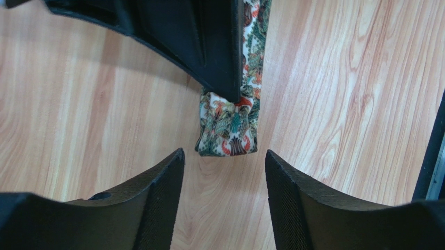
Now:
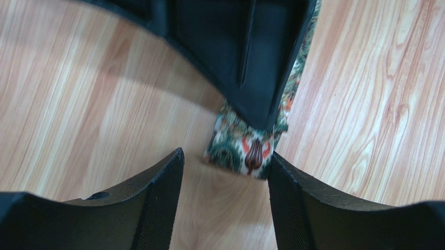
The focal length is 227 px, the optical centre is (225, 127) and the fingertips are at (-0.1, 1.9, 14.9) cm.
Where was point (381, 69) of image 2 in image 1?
[344, 63]
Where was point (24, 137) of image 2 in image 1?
[48, 140]
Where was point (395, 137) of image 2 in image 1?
[361, 125]
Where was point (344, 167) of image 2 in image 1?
[314, 156]
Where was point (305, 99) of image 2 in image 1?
[272, 100]
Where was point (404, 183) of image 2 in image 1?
[372, 166]
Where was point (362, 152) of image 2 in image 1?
[330, 142]
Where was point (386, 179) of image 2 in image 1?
[354, 164]
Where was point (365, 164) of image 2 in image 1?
[333, 152]
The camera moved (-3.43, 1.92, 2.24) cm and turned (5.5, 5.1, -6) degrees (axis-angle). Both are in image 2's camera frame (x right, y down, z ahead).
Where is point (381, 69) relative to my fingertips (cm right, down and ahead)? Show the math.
Same point in image 1: (344, 63)
Lens distortion: small
Without the rotation = (344, 63) rotated by (-5.5, -5.1, 6) degrees = (322, 99)
Parallax in x = 322 - 381 = -59 px
Pixels from centre = 322 - 225 = 97 px
Depth = (focal length · move right - pixels from centre · move ahead) / parallax = (227 · (-3.43) - 97 · 2.24) / (-59) = (-778.61 - 217.28) / (-59) = -995.89 / (-59) = 16.9 cm
Right of the camera ≈ 11.8 cm
Down from the camera ≈ -4.3 cm
From the fingertips = (right, down, depth) - fingertips = (11.8, -4.3, 16.9) - (-0.1, 1.9, 14.9) = (11.9, -6.2, 2.0) cm
Would closing now pinch that exact spot? no
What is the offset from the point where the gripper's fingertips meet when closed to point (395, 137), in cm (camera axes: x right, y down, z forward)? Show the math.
Same point in image 1: (361, 125)
Lens distortion: small
Without the rotation = (361, 125) rotated by (-5.5, -5.1, 6) degrees = (334, 159)
Parallax in x = 334 - 395 = -61 px
Pixels from centre = 334 - 225 = 109 px
Depth = (focal length · move right - pixels from centre · move ahead) / parallax = (227 · (-3.43) - 109 · 2.24) / (-61) = (-778.61 - 244.16) / (-61) = -1022.77 / (-61) = 16.8 cm
Right of the camera ≈ 12.8 cm
Down from the camera ≈ 0.7 cm
From the fingertips = (right, down, depth) - fingertips = (12.8, 0.7, 16.8) - (-0.1, 1.9, 14.9) = (12.9, -1.2, 1.9) cm
Would closing now pinch that exact spot? no
